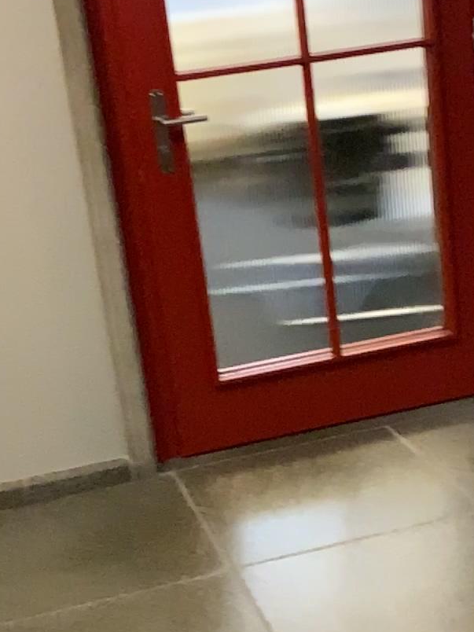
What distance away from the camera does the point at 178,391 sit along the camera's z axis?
369 cm

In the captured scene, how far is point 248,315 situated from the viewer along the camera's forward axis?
12.2 feet

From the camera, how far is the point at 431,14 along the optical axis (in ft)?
12.0

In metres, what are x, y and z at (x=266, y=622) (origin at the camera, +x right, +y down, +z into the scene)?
(0.07, 0.68, 2.76)

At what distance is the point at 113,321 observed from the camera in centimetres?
354

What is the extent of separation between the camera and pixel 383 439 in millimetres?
3701

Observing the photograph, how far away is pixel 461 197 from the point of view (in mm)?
3811

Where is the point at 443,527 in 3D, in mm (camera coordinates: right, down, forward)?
(515, 527, 3086)

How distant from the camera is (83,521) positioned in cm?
340

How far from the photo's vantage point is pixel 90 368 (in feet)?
11.7

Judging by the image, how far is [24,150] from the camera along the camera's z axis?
339 cm
